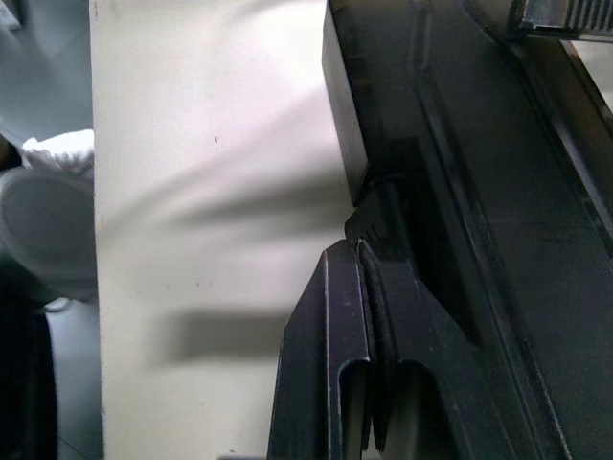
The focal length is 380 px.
Query: So how much further back is the point at (412, 52) than the point at (320, 261), then in millimeters?
Result: 33 millimeters
Query: Checking: how far is the point at (433, 198) from the point at (320, 261) in millimeters?
Result: 36 millimeters
Query: Looking at this photo, what's the depth of the point at (160, 334) in millimeters?
Result: 113 millimeters
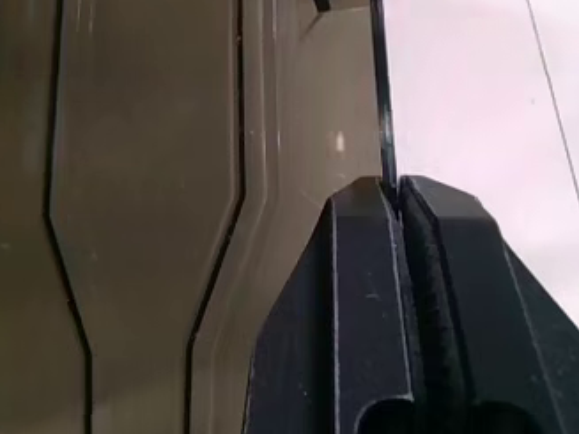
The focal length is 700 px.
Query: Checking: how far is the point at (388, 379) from the point at (223, 68) in millimeters?
Result: 86 millimeters
Query: Looking at this photo, what's the depth of the point at (441, 231) in millimeters?
Result: 76 millimeters
